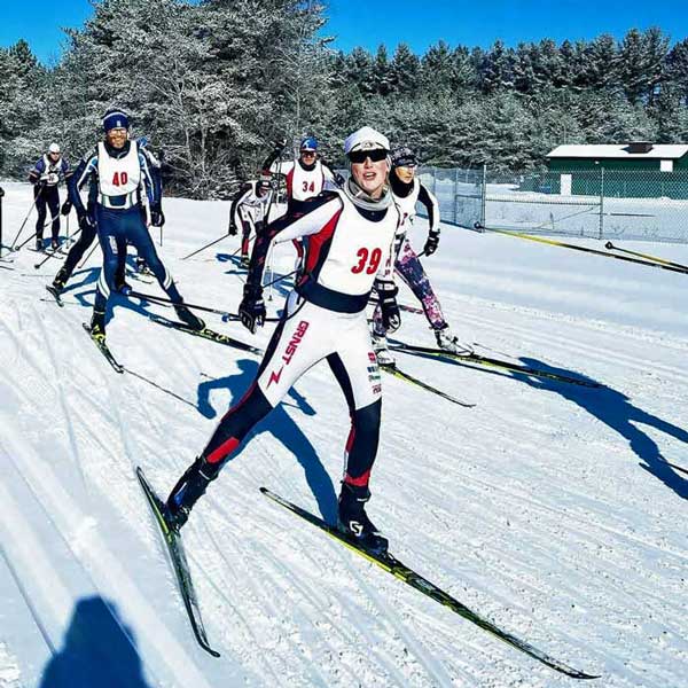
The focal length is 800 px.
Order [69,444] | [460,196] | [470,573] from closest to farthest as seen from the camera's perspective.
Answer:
[470,573] → [69,444] → [460,196]

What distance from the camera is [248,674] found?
3285mm

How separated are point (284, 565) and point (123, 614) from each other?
0.86 metres

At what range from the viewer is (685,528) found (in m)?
4.87

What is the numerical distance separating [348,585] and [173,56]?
37.2 meters

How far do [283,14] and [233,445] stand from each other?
38.8 m

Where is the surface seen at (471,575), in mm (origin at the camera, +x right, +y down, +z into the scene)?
(665, 1201, 4184)

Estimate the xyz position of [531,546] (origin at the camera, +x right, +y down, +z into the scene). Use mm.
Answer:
(1060, 1144, 4551)

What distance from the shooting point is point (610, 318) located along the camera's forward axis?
1141cm

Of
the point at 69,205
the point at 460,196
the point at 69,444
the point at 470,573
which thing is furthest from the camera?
the point at 460,196

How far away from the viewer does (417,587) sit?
13.0 feet

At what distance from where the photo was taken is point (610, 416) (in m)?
7.05

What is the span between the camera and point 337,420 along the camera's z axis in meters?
6.66

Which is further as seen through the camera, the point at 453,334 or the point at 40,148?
the point at 40,148

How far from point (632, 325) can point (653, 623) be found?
25.2 feet

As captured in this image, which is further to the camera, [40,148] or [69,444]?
[40,148]

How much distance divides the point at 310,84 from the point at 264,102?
2.69m

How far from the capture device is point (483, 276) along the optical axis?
14.6 m

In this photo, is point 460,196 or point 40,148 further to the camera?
point 40,148

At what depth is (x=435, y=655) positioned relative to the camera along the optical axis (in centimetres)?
346

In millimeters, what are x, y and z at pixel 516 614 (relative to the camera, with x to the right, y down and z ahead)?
(823, 1288, 3838)

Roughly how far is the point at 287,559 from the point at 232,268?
1079 cm

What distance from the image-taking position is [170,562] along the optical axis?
4.11 meters
